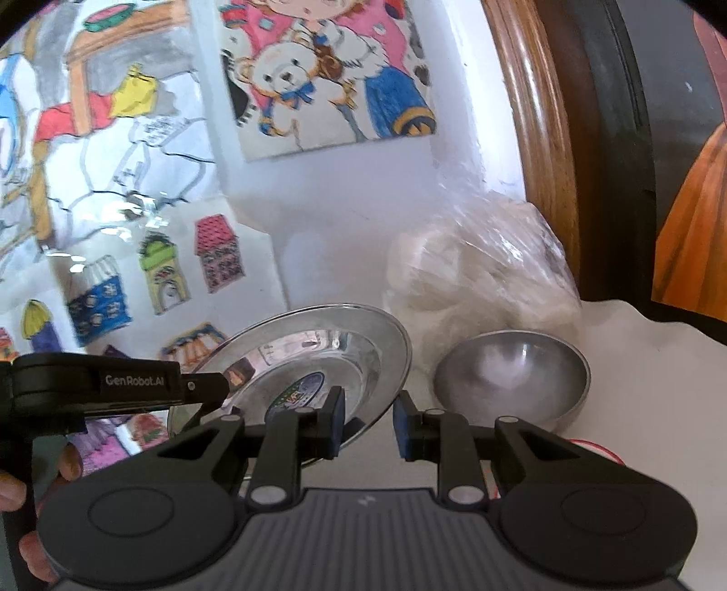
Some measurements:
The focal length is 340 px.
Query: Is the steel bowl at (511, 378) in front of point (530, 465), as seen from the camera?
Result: nope
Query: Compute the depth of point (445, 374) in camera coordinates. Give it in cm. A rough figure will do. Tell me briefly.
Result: The distance between the lens and point (445, 374) is 27cm.
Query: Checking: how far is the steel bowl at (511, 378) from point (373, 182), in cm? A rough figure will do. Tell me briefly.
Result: Measured in 3D, the distance from the steel bowl at (511, 378) to point (373, 182) is 24cm.
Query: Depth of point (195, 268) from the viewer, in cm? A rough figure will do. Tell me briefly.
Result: Along the camera's viewing axis, point (195, 268) is 26cm out.
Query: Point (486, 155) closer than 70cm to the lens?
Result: yep
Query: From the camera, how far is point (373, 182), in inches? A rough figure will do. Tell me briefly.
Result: The z-distance from the camera to point (373, 182) is 14in.
